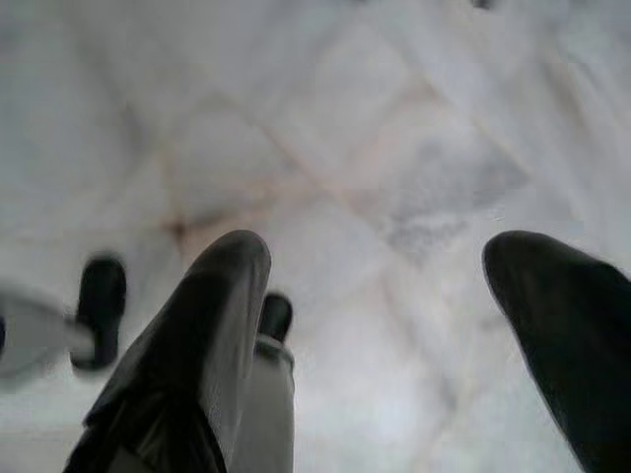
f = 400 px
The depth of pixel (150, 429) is 6.1 centimetres.
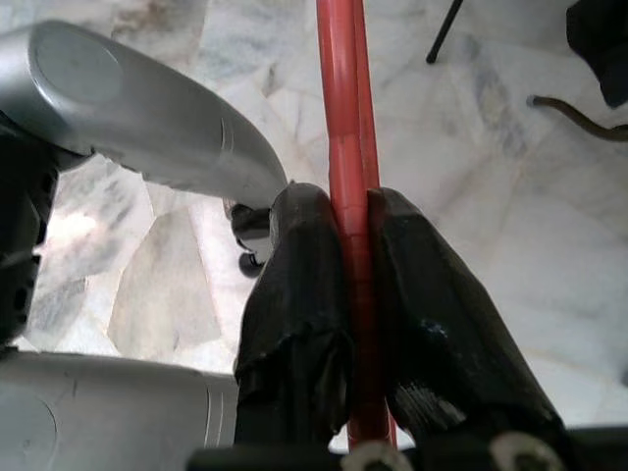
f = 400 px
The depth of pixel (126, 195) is 95.1 centimetres.
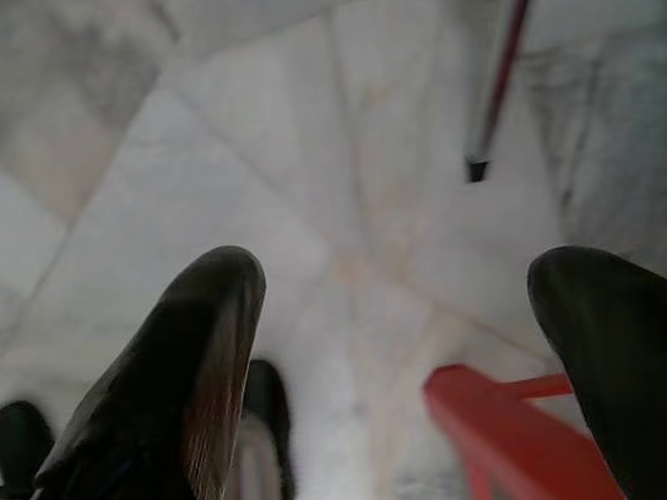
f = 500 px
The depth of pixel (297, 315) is 63.2 centimetres.
